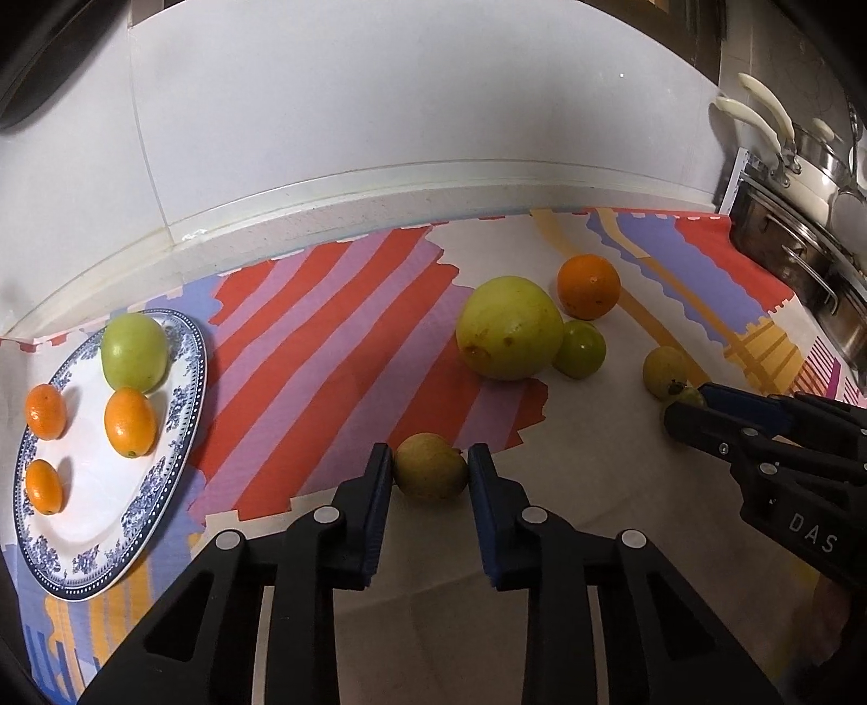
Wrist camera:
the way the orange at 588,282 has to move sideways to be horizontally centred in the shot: left.
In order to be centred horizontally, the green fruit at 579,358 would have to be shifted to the left.
